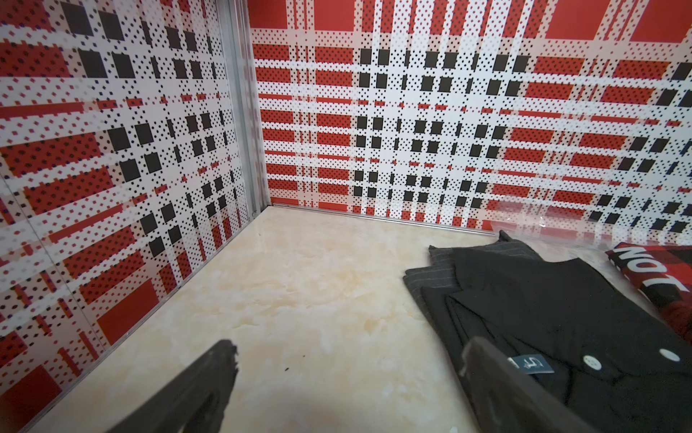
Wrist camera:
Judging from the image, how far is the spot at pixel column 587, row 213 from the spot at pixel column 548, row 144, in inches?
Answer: Best guess: 6.5 in.
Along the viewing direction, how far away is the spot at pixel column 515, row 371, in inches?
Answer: 3.0 in or so.
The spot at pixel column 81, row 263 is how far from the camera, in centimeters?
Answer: 24.8 cm, roughly.
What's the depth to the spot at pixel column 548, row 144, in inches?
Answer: Approximately 17.3 in.
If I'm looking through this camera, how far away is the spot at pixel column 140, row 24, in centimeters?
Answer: Roughly 27.4 cm from the viewpoint.
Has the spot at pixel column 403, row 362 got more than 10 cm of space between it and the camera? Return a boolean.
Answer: true
